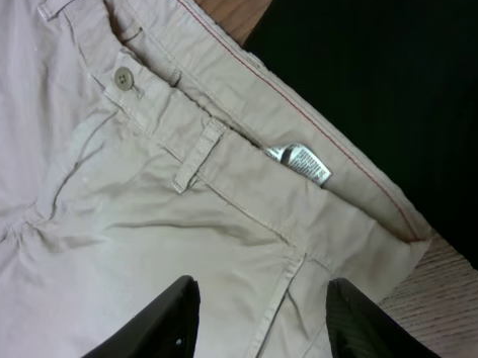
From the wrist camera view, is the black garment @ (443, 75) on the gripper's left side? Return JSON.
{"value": false}
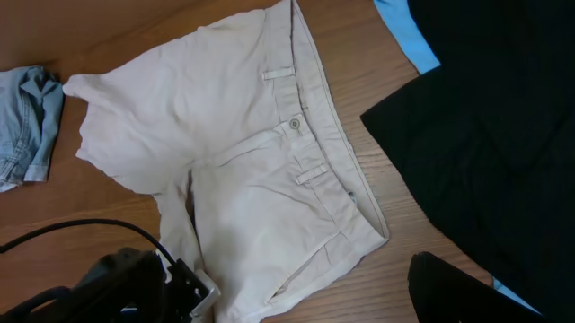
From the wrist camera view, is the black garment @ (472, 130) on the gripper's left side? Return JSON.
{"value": false}
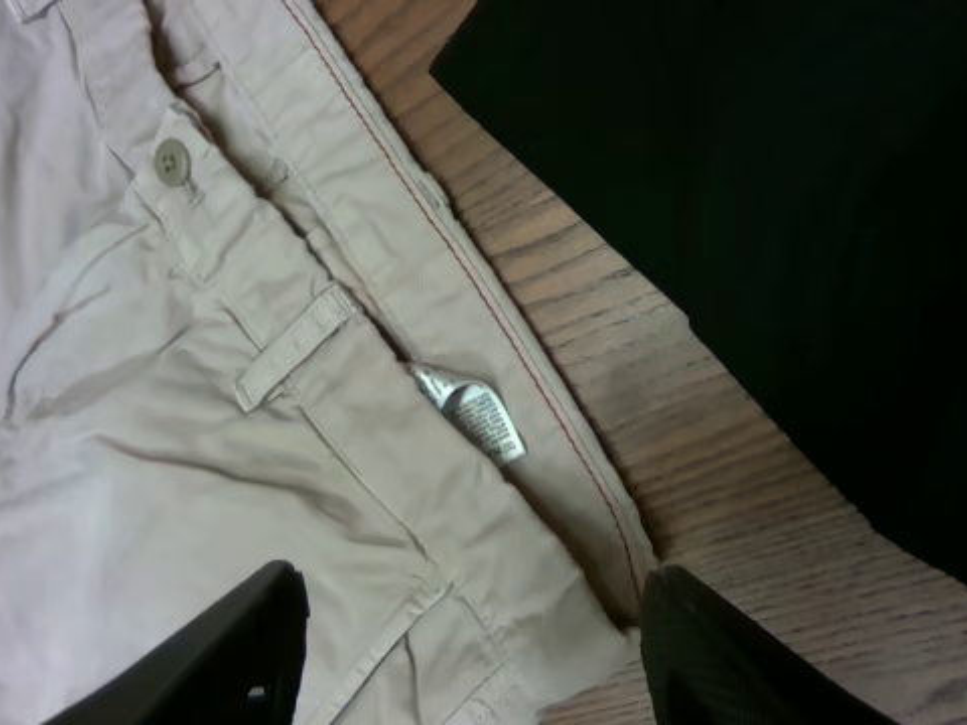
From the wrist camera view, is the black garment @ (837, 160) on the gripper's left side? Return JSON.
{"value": false}
